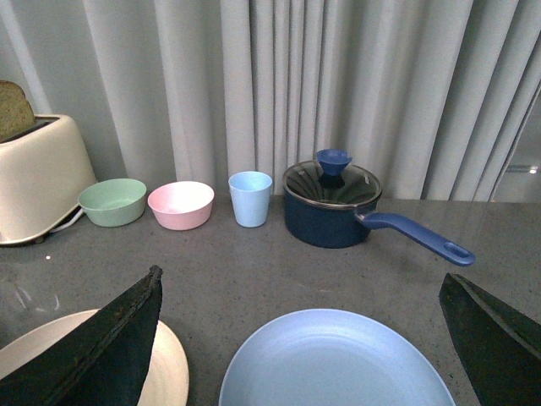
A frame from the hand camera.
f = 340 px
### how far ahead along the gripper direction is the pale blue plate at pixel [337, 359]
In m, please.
0.16 metres

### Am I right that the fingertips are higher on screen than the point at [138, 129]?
No

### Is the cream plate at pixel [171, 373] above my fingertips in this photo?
No

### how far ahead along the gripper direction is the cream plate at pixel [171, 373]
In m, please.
0.13 metres

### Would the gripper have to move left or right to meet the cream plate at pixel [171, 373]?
Left

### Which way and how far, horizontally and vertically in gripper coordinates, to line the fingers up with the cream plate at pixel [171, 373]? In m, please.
Left by 0.11 metres, down by 0.24 metres

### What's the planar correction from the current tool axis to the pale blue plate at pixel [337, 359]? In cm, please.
Right by 7 centimetres, down by 26 centimetres

